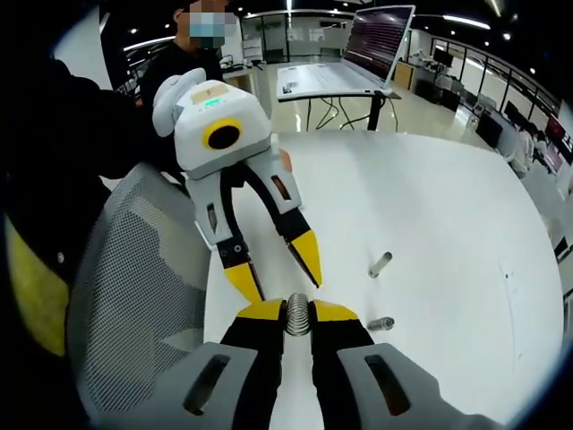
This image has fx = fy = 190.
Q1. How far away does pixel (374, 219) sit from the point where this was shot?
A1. 0.303m or so.

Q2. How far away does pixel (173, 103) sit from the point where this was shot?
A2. 0.093m or so.

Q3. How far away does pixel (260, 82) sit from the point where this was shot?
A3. 1.664m or so.

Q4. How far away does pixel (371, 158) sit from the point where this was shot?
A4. 0.401m or so.

